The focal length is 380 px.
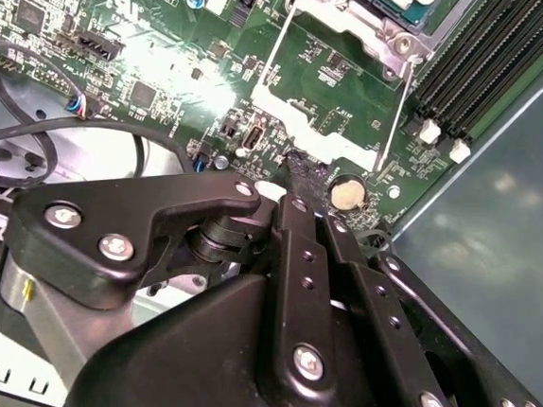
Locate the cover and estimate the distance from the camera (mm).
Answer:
(348,20), 165 mm

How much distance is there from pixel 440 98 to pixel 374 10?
5.4cm

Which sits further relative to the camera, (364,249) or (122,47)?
(364,249)

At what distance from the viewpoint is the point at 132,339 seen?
5.9 cm

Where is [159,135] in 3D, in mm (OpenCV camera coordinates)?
(-57, -34, 191)

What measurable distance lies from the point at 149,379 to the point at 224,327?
0.02 m

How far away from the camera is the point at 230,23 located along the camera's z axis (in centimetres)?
17.2

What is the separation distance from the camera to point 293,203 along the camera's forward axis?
124 millimetres

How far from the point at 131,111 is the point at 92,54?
32mm

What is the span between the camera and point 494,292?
6.08 inches

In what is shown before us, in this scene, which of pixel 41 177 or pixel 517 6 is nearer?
pixel 517 6

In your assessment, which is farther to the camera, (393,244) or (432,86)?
(393,244)

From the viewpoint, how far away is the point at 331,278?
0.11 metres

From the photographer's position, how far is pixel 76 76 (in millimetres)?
185

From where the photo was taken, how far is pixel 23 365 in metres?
0.18

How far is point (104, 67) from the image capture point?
18.3 centimetres

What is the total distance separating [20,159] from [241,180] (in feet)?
0.59

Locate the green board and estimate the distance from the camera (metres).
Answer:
(154, 68), 0.183 metres

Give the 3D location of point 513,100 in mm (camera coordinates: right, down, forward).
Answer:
(121, -51, 189)

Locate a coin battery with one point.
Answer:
(346,193)
